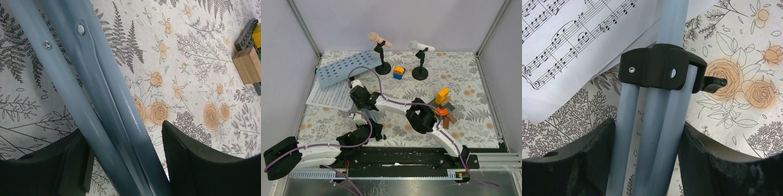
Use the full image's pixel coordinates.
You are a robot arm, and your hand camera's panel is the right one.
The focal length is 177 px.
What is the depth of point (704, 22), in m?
0.162
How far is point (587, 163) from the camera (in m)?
0.078
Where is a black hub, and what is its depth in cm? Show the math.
Position in the image: (661, 67)
Edge pixels: (671, 89), (676, 46)
Apparent span = sqrt((676 - 671)^2 + (89 - 46)^2) = 43 px
Real span: about 2.5 cm
Distance from the camera = focal length * real span / apparent span = 177 * 2.5 / 43 = 10.3 cm
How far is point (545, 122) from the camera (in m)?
0.161
